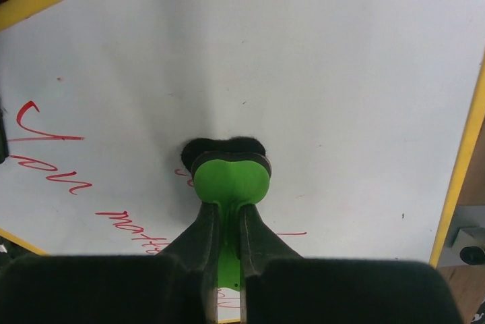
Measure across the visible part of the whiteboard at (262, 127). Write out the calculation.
Real span ≈ 20.4 cm
Opposite edges: (5, 122), (462, 131)
Span in pixels = √((462 − 5)² + (131 − 122)²) = 457 px
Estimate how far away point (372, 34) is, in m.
0.103
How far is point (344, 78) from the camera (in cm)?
11.4
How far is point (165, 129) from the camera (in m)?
0.127
